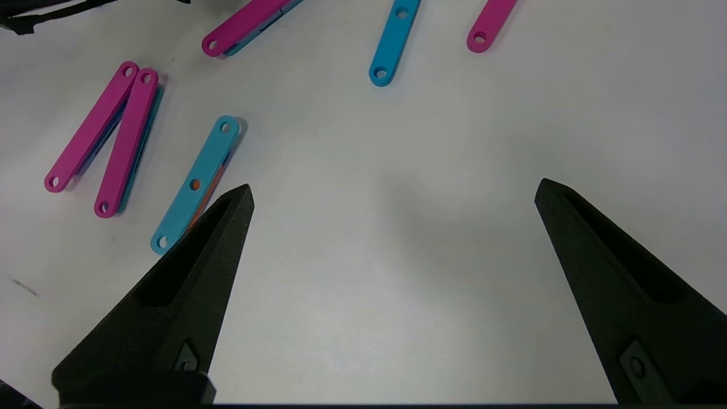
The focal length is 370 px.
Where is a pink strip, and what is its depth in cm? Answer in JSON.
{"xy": [84, 140], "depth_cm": 30.7}
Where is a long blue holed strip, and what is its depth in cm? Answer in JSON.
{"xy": [208, 168], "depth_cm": 28.3}
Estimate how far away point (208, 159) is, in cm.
28.4
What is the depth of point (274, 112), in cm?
29.3
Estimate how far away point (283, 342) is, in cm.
26.4
